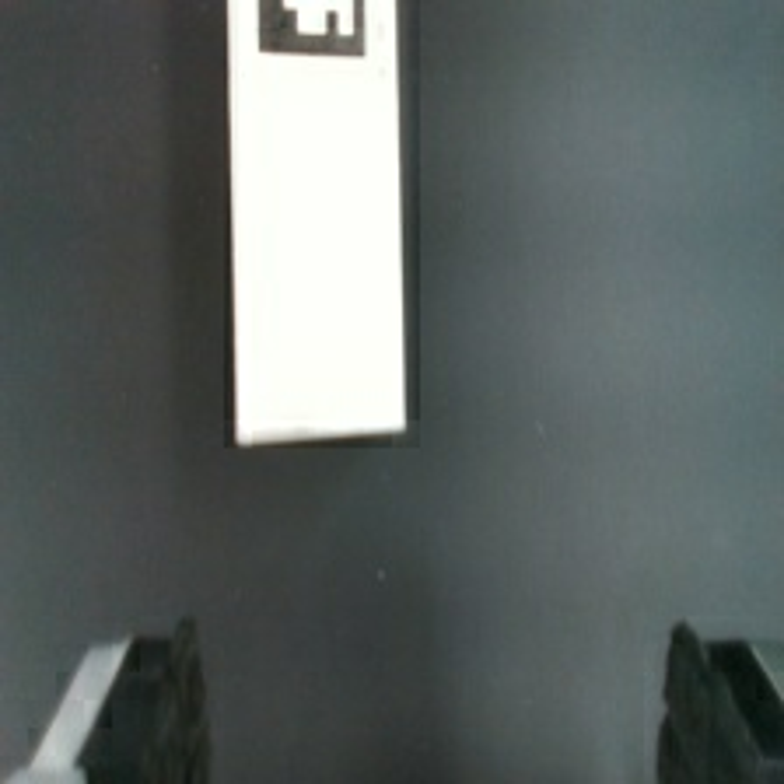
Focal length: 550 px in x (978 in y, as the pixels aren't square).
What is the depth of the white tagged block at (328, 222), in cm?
9.8
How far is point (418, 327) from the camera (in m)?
0.134
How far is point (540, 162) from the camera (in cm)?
13.9
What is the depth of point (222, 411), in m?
0.127
